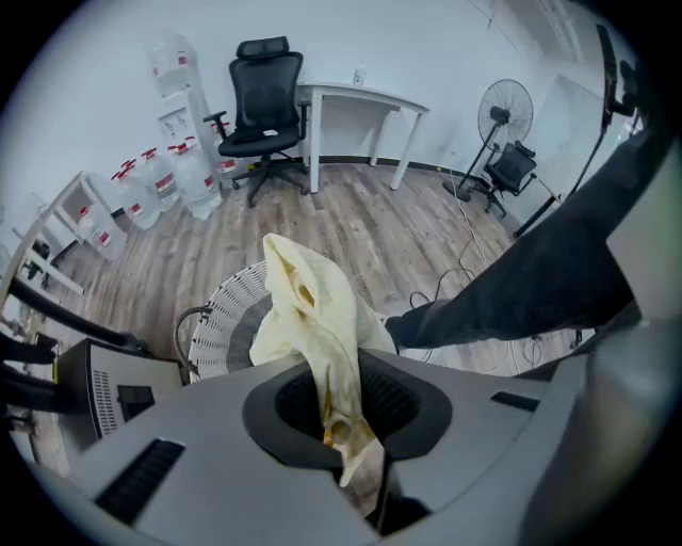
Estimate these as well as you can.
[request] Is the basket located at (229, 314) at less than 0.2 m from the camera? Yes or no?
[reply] no
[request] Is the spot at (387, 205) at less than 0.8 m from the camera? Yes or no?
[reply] no
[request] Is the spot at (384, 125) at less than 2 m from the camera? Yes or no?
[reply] yes
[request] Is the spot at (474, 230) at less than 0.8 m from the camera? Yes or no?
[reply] no
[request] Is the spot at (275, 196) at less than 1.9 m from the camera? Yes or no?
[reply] yes
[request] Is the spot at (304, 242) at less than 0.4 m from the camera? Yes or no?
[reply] no
